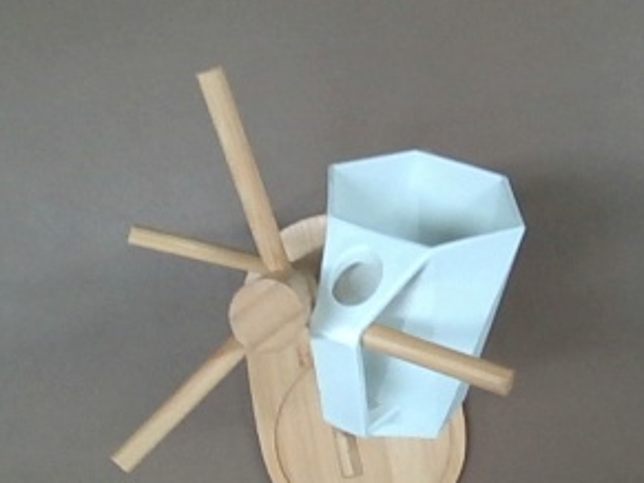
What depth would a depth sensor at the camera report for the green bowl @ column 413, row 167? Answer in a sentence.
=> I can't tell, because I don't see any green bowl.
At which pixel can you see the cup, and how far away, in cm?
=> column 428, row 271, 31.9 centimeters
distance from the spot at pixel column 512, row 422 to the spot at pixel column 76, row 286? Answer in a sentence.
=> They're about 30.7 centimeters apart.
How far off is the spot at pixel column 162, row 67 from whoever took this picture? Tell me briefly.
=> About 58.0 centimeters.
